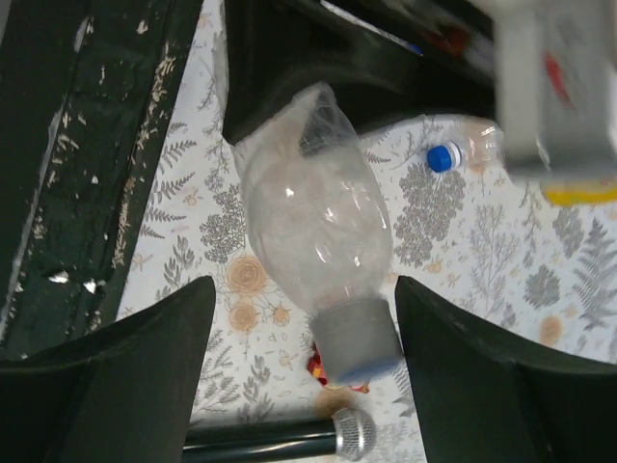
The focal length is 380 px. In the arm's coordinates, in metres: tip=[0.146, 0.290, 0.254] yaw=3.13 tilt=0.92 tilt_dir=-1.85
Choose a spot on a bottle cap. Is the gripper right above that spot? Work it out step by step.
Bottle cap: at (357, 337)
Spot straight below the gripper: (305, 284)
Error right in the image ~ 0.008 m
Error up in the image ~ -0.014 m
Image right, in the arm's axes = (cos(yaw), sin(yaw)) = (cos(3.13), sin(3.13)) = (-1.000, 0.012)
Image up, in the arm's axes = (-sin(yaw), cos(yaw)) = (-0.012, -1.000)
Move = error right * image right + error up * image up = 0.008 * (-1.000, 0.012) + (-0.014) * (-0.012, -1.000) = (-0.008, 0.014) m
Goal = tip + move = (0.146, 0.290) + (-0.008, 0.014) = (0.138, 0.304) m
Length of the move = sqrt((-0.008)**2 + 0.014**2) = 0.016 m
Lined up (within 0.02 m)? 0.016 < 0.02, so yes
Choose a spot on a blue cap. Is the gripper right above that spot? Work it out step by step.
Blue cap: at (440, 159)
Spot straight below the gripper: (305, 284)
Error right in the image ~ 0.223 m
Error up in the image ~ 0.104 m
Image right, in the arm's axes = (cos(yaw), sin(yaw)) = (cos(3.13), sin(3.13)) = (-1.000, 0.012)
Image up, in the arm's axes = (-sin(yaw), cos(yaw)) = (-0.012, -1.000)
Move = error right * image right + error up * image up = 0.223 * (-1.000, 0.012) + 0.104 * (-0.012, -1.000) = (-0.224, -0.101) m
Goal = tip + move = (0.146, 0.290) + (-0.224, -0.101) = (-0.078, 0.189) m
Length of the move = sqrt((-0.224)**2 + (-0.101)**2) = 0.246 m
Lined up (within 0.02 m)? 0.246 >= 0.02, so no
